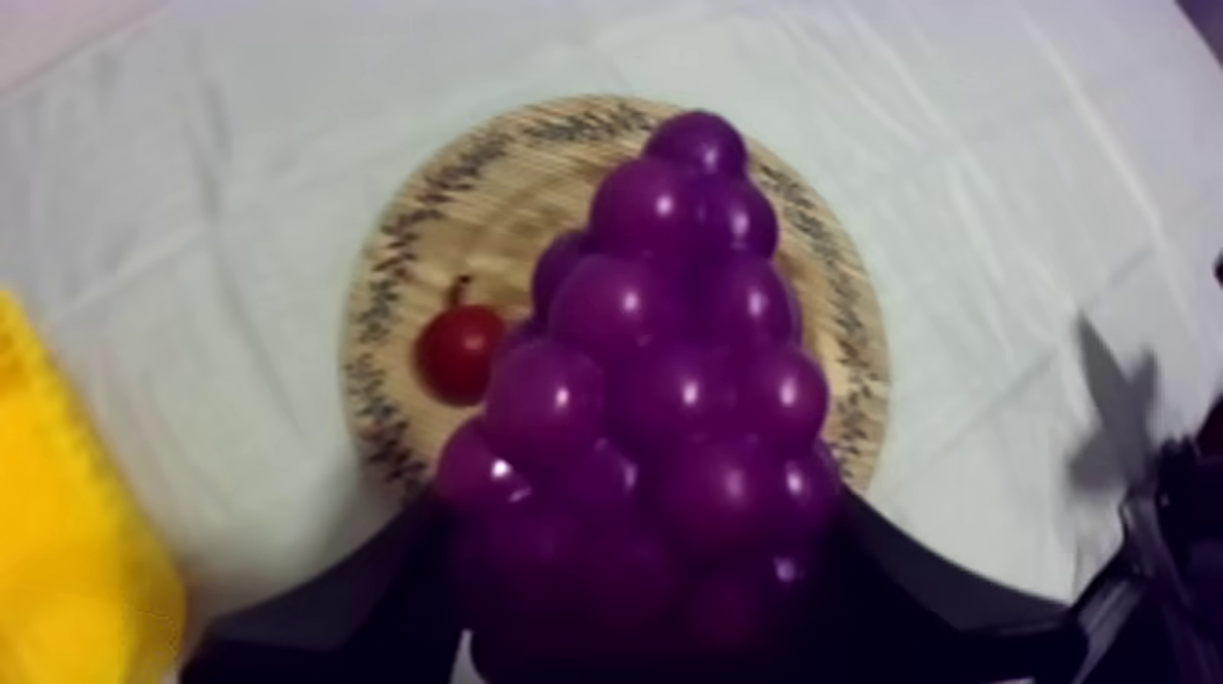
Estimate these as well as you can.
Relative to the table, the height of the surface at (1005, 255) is 0.000 m.
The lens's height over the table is 0.386 m.
